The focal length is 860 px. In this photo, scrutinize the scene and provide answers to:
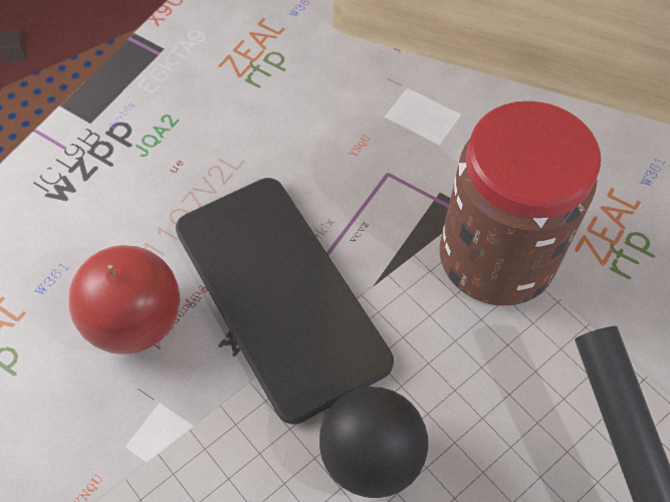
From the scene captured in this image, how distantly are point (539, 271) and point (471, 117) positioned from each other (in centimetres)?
15.3

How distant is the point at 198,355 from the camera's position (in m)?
0.502

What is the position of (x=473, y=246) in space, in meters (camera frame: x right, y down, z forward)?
(0.076, -0.002, 0.471)

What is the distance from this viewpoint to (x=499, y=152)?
0.436 m

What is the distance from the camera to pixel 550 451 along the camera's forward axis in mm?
475

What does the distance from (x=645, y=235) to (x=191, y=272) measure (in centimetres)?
28.6

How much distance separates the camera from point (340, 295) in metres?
0.512

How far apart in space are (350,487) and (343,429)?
3.1cm

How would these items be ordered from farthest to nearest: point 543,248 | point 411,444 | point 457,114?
1. point 457,114
2. point 543,248
3. point 411,444

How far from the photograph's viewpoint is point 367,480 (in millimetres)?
423

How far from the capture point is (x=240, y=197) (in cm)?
54.6

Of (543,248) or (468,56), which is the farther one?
(468,56)

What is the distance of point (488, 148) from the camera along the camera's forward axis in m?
0.437

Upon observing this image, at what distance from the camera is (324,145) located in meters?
0.579

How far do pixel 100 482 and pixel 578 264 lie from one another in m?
0.311

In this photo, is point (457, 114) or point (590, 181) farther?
point (457, 114)

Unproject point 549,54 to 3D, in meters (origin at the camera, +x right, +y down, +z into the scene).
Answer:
(0.143, -0.131, 0.576)

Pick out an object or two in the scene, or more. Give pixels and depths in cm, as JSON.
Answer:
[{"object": "ball", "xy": [374, 442], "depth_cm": 41.9}, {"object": "jar", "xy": [517, 201], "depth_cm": 42.3}, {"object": "phone", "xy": [283, 300], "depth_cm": 51.0}]
